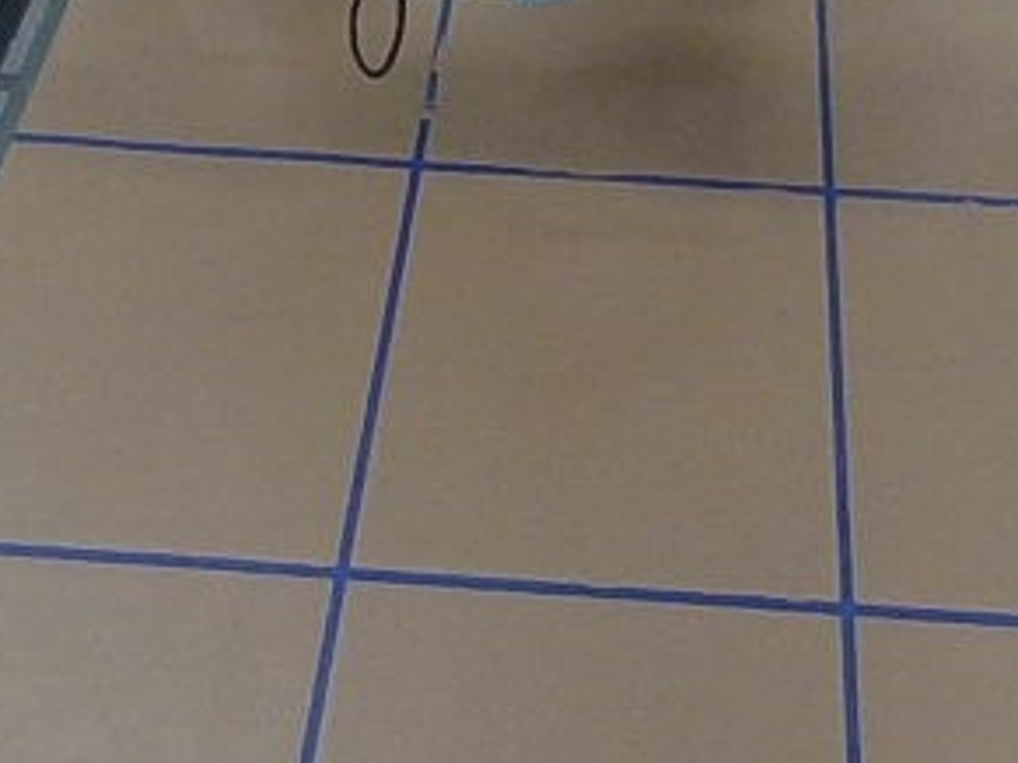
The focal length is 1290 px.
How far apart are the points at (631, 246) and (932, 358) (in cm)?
28.7
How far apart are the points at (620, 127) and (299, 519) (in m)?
0.487
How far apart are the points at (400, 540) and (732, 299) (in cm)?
36.2
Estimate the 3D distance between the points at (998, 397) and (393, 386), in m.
0.524
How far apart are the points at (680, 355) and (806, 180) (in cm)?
23.4
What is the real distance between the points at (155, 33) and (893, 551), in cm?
89.5
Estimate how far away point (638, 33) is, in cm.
135.6
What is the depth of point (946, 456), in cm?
108.4
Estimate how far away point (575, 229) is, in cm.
121.7
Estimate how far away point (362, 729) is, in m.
0.957
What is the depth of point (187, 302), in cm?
116.9
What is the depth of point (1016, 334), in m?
1.151
